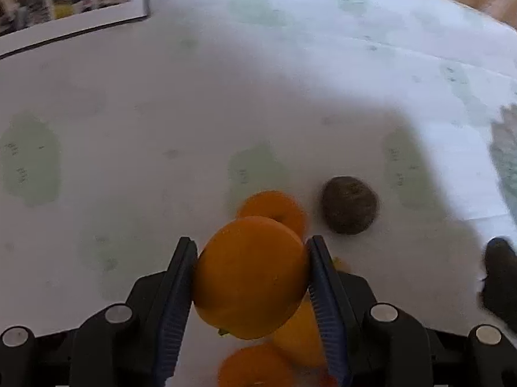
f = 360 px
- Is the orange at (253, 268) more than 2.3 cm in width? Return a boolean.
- True
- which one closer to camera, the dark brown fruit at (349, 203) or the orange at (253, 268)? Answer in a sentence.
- When the dark brown fruit at (349, 203) and the orange at (253, 268) are compared by distance to the camera, the closer is the orange.
